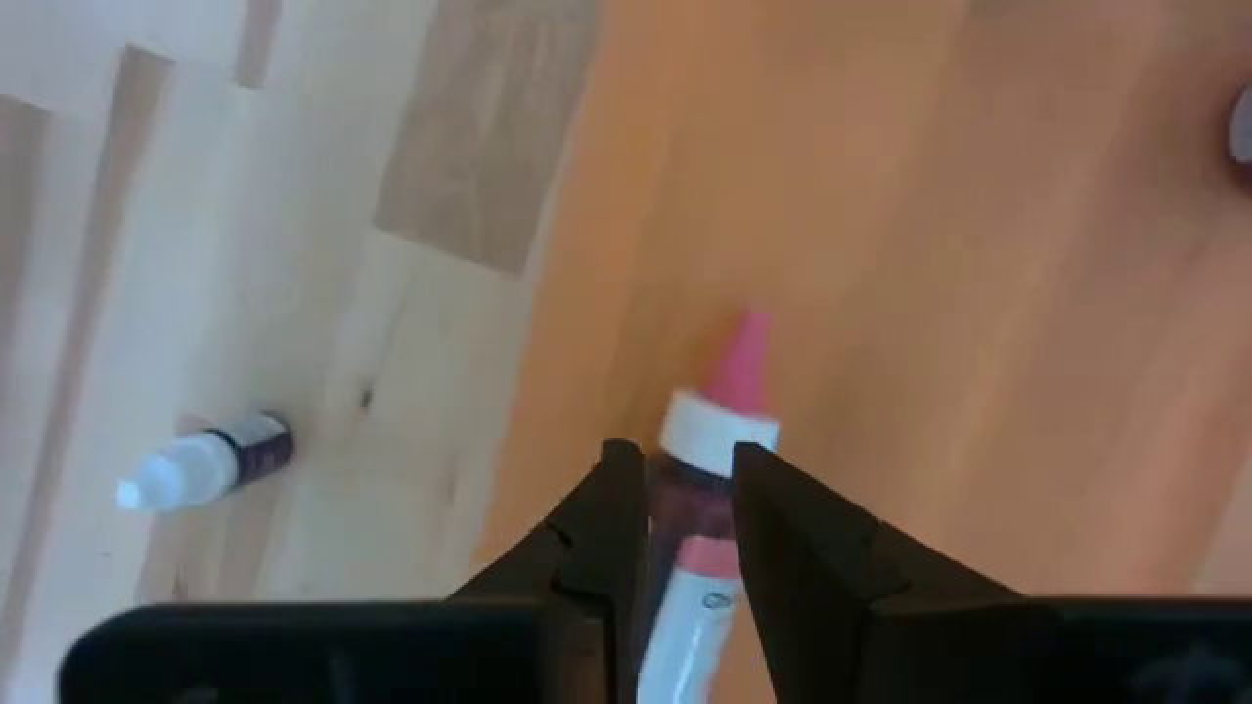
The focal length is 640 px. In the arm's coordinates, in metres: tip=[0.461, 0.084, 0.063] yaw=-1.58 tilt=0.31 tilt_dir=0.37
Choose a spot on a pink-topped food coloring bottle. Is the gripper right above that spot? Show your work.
Pink-topped food coloring bottle: pixel (715, 419)
Going straight down, the gripper lands at: (693, 424)
Gap right in the picture ≈ 0.005 m
Gap up in the picture ≈ 0.001 m
Picture right, in the arm's axes = (cos(yaw), sin(yaw)) = (cos(-1.58), sin(-1.58)) = (-0.009, -1.000)
Picture up, in the arm's axes = (-sin(yaw), cos(yaw)) = (1.000, -0.009)
Move = gap right × picture right + gap up × picture up = 0.005 × (-0.009, -1.000) + 0.001 × (1.000, -0.009) = (0.001, -0.005) m
Goal = tip + move = (0.461, 0.084) + (0.001, -0.005) = (0.462, 0.079) m
Length of the move = √(0.001² + (-0.005)²) = 0.005 m
Lined up (within 0.02 m)? 0.005 < 0.02, so yes
